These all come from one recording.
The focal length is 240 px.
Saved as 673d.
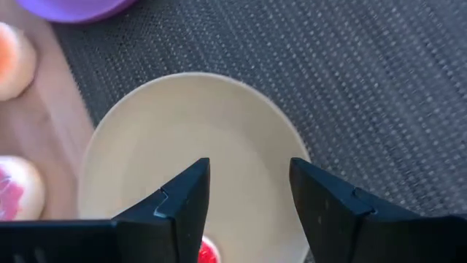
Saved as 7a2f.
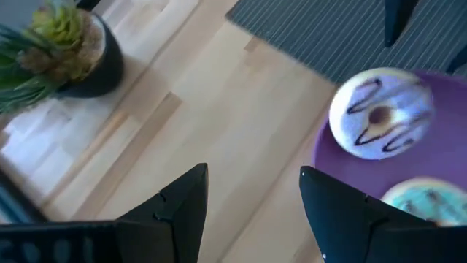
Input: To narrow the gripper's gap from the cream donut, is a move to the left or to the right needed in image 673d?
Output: left
